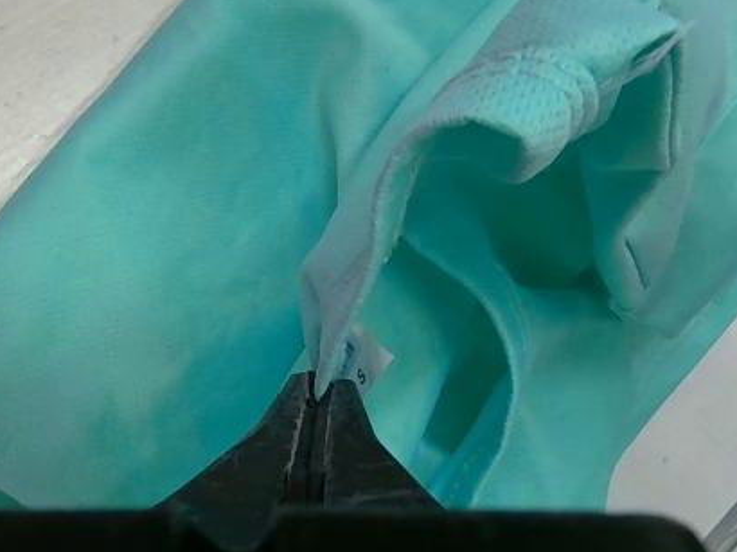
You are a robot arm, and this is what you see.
depth of point (561, 293)
A: 0.23 metres
B: 0.47 metres
Answer:
A
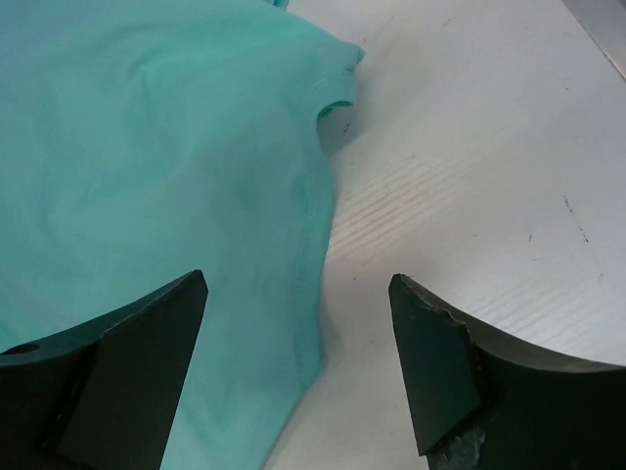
depth of point (386, 388)
A: 0.12 metres
B: 0.36 metres
C: 0.21 metres
Answer:
C
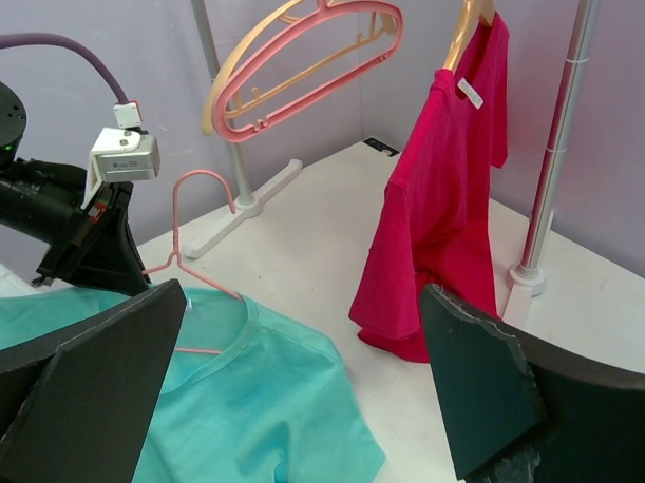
depth of point (264, 239)
A: 0.43 metres
B: 0.84 metres
Answer:
B
